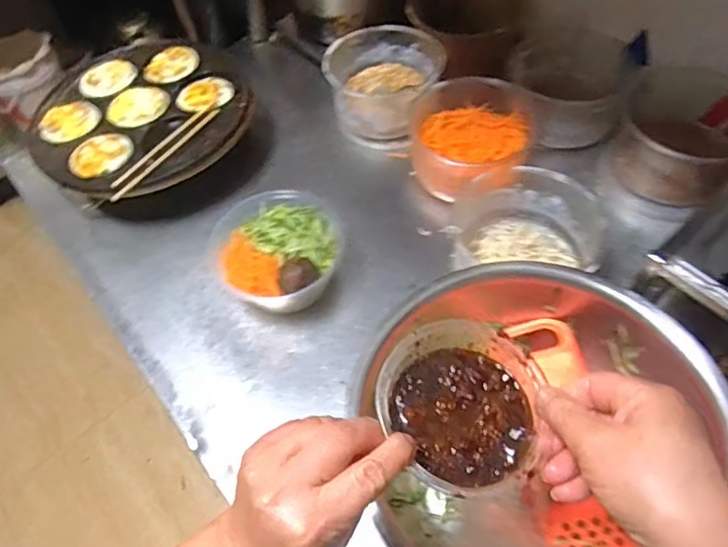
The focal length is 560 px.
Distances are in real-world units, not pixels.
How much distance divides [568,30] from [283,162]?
49.7 cm

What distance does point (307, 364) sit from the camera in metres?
0.67

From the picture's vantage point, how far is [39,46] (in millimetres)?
1766

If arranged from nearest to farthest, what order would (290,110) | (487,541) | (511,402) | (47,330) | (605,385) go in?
(605,385) < (511,402) < (487,541) < (290,110) < (47,330)

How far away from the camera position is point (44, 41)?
1.77 m

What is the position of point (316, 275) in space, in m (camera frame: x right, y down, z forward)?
(-0.055, 0.003, 0.644)

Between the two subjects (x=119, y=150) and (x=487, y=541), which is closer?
(x=487, y=541)

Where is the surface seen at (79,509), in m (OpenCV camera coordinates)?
(-0.708, 0.589, 1.384)

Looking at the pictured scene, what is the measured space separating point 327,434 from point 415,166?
1.894ft

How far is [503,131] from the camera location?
816 mm

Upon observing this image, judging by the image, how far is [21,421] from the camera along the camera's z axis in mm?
1513

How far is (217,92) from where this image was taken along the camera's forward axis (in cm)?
81.3

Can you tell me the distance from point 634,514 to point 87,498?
4.840 ft

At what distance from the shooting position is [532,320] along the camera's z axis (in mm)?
615

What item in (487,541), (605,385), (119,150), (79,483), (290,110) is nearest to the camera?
(605,385)

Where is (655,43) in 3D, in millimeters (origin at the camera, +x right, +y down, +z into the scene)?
(422, -333, 806)

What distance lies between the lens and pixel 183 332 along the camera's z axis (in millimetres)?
702

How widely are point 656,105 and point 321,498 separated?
0.77 metres

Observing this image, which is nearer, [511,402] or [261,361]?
[511,402]

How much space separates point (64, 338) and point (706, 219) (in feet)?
5.68

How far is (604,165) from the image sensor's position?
0.81 m

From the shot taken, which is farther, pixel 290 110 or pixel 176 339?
pixel 290 110

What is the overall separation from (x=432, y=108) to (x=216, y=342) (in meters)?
0.46
